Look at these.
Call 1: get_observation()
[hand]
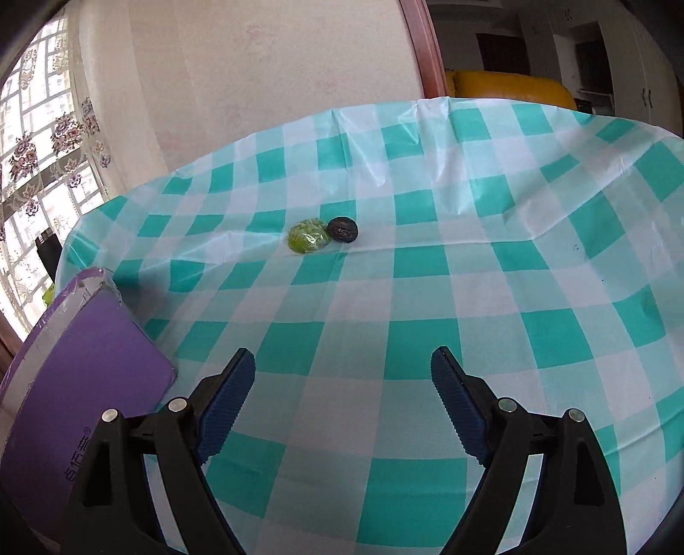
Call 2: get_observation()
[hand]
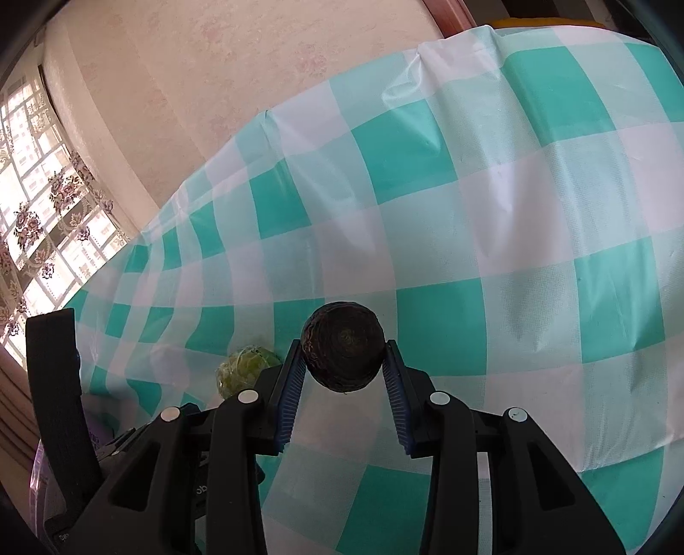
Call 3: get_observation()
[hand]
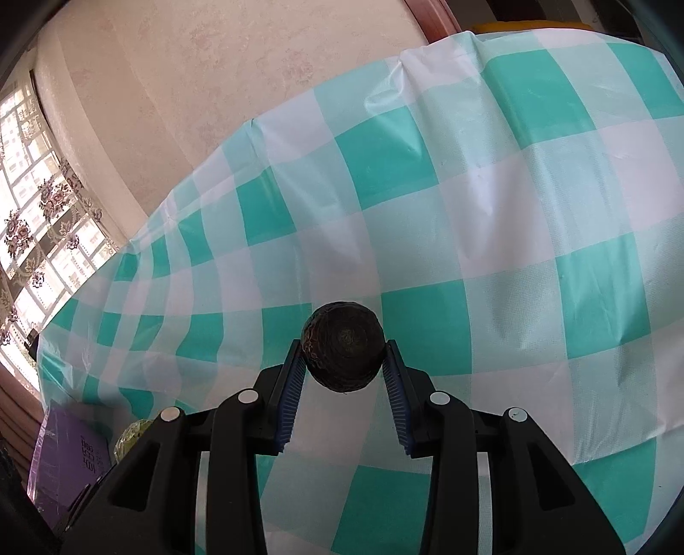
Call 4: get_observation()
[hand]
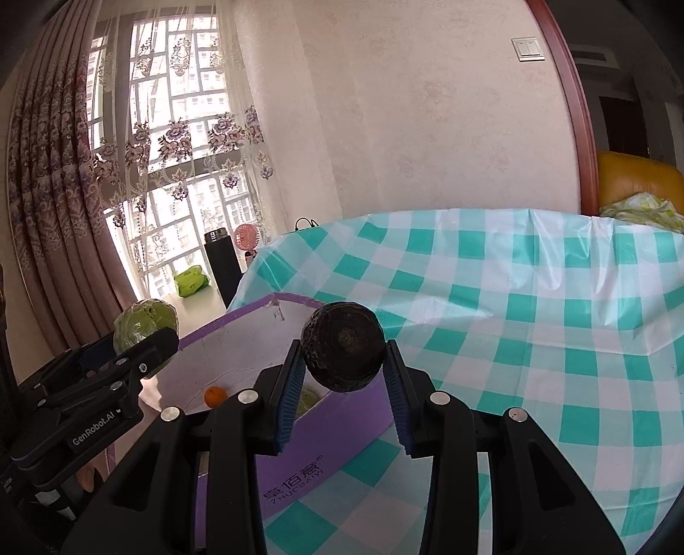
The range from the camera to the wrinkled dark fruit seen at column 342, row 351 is 4 in.
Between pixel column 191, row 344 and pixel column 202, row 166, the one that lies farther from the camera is pixel column 202, row 166.
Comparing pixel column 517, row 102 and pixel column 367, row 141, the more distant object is pixel column 367, row 141.
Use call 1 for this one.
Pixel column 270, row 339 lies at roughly 9 in from the camera.
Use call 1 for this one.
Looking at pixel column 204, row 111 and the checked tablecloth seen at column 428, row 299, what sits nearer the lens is the checked tablecloth seen at column 428, row 299.
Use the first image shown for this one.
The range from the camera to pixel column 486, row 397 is 3 in.
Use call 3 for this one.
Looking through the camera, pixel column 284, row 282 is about 8 in away.
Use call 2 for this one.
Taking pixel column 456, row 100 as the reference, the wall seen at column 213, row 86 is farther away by 15 in.
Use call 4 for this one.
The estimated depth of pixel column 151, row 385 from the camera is 12 in.
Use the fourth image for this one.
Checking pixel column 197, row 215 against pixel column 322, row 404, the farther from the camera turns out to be pixel column 197, row 215.
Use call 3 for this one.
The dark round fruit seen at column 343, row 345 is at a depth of 4 in.
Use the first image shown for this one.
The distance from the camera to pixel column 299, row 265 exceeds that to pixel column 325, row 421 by 6 in.
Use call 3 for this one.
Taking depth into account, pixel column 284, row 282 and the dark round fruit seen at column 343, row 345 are 5 in apart.
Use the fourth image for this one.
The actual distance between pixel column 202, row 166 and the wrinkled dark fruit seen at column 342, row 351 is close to 46 in.
